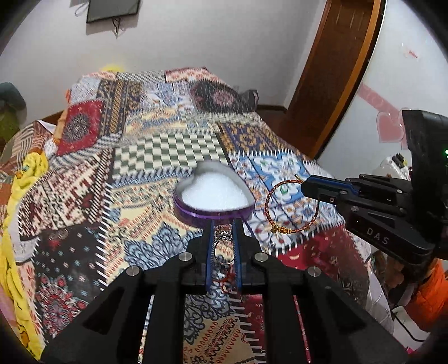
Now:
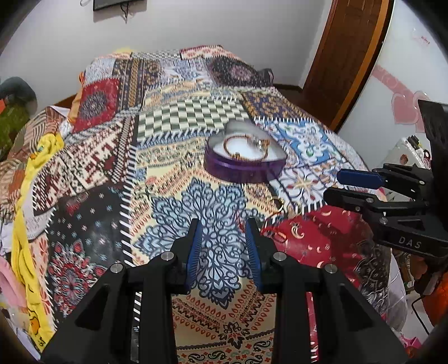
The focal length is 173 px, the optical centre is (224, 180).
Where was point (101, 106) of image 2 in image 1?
[84, 129]
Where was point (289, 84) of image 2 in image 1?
[274, 105]
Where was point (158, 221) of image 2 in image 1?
[130, 264]
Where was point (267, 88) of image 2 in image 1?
[249, 114]
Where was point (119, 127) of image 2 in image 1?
[97, 162]
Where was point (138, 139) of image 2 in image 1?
[113, 176]
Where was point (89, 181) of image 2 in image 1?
[68, 217]
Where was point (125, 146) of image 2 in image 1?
[101, 183]
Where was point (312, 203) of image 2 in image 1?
[280, 247]
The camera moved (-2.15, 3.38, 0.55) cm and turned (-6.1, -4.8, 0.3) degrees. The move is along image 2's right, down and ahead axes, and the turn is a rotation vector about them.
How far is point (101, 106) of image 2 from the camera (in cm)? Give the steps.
In image 1: (84, 129)
Lens distortion: too large to triangulate
Depth by eye ≈ 40.7 cm
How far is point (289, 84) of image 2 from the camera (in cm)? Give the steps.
In image 1: (274, 105)
Lens distortion: too large to triangulate
Depth by eye ≈ 188.6 cm
